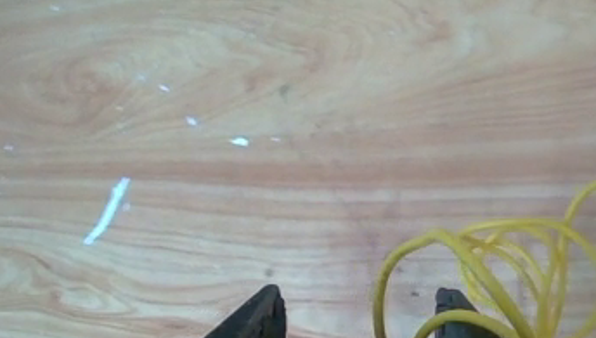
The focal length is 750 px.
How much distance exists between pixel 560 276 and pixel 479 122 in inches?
2.15

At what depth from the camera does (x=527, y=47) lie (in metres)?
0.225

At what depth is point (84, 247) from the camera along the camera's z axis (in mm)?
322

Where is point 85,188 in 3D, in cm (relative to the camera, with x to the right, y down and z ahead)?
(-8.7, 0.9, 32.6)

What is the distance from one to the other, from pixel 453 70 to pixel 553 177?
1.93 inches

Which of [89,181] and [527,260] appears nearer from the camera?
[527,260]

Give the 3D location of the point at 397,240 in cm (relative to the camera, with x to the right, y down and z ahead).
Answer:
(3.3, 2.3, 24.0)

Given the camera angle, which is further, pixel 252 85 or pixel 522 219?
pixel 252 85

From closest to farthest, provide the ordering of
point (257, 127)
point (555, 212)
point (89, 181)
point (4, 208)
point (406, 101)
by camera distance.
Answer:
point (555, 212)
point (406, 101)
point (257, 127)
point (89, 181)
point (4, 208)

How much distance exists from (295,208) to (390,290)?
4.7 cm

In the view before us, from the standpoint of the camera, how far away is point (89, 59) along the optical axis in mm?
336

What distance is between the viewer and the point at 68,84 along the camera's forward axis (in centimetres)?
34.2

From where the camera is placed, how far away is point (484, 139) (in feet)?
0.750

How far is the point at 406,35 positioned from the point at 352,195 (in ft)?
0.185

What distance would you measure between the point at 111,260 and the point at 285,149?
0.093 meters

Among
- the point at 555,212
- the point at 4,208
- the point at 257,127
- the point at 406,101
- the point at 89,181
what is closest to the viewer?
the point at 555,212

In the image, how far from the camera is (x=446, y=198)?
0.233 meters

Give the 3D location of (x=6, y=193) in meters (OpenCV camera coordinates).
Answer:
(-0.130, 0.012, 0.355)

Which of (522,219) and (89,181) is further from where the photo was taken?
(89,181)

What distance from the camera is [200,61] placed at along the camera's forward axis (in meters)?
0.300

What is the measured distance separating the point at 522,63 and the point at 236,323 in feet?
0.459

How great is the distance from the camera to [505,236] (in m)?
0.220

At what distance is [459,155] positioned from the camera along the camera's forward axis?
0.762 feet
